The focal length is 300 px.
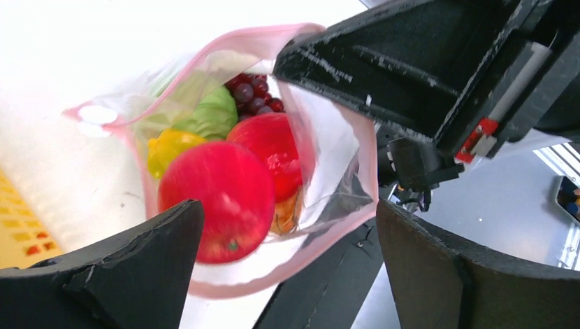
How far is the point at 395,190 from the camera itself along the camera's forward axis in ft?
1.620

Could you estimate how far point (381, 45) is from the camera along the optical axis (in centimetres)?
12.7

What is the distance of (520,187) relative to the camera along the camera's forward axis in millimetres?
617

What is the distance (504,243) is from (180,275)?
66.2 cm

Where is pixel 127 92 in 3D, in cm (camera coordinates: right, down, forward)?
(-22.0, -9.8, 40.4)

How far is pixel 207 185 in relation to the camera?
0.165m

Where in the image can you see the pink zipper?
(296,266)

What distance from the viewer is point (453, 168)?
0.372 metres

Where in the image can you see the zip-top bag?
(328,172)

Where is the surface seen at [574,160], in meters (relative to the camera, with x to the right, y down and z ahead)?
(0.641, -0.009, 0.667)

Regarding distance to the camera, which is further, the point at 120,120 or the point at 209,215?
the point at 120,120

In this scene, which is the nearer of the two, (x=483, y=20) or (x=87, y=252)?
(x=87, y=252)

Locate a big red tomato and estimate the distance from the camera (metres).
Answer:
[209, 208], 0.163 metres

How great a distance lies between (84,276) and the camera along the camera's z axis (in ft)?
0.212

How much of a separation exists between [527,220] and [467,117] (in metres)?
0.654

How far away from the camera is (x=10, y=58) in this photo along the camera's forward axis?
0.367 meters

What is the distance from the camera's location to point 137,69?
41.3 cm

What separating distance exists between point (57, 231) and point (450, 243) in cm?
42.7

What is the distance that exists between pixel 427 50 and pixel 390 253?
86 mm

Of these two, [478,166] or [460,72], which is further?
[478,166]
